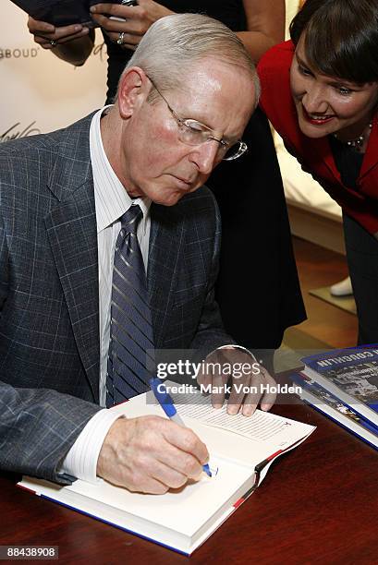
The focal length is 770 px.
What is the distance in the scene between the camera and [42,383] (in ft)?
4.95

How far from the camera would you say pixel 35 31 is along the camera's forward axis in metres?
2.02

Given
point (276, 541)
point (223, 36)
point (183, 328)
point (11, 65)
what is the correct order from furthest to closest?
point (11, 65) > point (183, 328) > point (223, 36) > point (276, 541)

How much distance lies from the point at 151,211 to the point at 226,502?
0.79m

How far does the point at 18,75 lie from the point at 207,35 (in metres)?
2.00

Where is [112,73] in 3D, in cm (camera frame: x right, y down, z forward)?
(-20, -55, 203)

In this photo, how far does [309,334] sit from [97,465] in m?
3.00

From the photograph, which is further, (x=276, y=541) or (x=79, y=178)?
(x=79, y=178)

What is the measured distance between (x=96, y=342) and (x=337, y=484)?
22.3 inches

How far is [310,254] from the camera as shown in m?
5.41

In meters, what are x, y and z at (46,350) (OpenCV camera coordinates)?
(-0.27, 0.13, 1.47)

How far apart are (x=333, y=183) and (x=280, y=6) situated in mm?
487

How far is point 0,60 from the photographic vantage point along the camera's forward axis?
3178mm

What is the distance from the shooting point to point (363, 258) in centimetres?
234

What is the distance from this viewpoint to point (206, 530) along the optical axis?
102 cm

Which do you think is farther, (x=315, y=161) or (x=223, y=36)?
(x=315, y=161)

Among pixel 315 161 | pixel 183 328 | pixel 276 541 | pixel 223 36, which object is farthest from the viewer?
pixel 315 161

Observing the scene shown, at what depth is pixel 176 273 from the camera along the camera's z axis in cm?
169

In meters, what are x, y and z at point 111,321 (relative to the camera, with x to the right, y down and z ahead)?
(-0.16, 0.08, 1.56)

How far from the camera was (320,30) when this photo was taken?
65.9 inches

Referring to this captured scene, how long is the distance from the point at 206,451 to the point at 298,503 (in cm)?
15

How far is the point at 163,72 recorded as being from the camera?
4.69 feet
